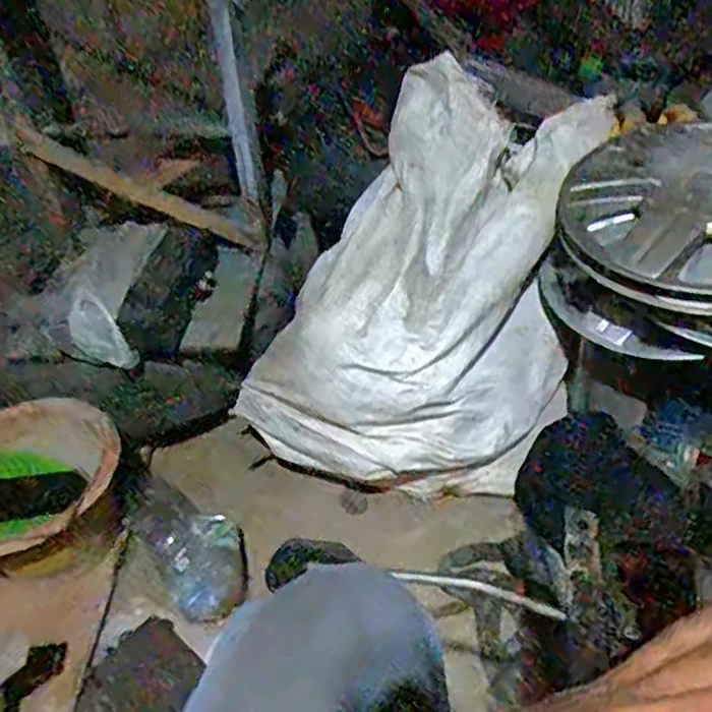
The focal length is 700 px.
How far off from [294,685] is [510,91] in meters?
0.88

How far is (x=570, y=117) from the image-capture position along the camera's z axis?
1.01 metres

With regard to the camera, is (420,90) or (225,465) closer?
(420,90)

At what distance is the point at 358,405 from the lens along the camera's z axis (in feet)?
3.06

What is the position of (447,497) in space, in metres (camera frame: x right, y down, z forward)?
(0.132, 0.206, 1.021)

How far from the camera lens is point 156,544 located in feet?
3.11

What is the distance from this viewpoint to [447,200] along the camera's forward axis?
977 millimetres

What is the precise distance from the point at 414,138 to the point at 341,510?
538 mm

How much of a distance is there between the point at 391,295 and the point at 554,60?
44.6cm

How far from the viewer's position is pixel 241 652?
1.315 ft

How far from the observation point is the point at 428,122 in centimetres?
97.3

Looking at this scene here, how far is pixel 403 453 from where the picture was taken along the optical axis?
3.089 ft

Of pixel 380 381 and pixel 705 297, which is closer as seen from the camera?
pixel 705 297

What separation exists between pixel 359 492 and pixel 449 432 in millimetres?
174

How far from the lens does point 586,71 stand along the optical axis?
1.01 metres

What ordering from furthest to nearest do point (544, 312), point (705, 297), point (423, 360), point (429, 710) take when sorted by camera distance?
1. point (544, 312)
2. point (423, 360)
3. point (705, 297)
4. point (429, 710)

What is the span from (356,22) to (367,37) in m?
0.03

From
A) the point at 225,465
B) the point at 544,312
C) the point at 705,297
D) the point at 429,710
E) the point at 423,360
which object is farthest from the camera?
the point at 225,465

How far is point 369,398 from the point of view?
922 mm

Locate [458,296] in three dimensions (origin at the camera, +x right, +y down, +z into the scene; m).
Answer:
(0.132, -0.077, 0.907)

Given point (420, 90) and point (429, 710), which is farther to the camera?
point (420, 90)

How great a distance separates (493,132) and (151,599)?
801 mm

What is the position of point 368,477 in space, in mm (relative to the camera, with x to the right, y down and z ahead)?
(18, 168, 970)
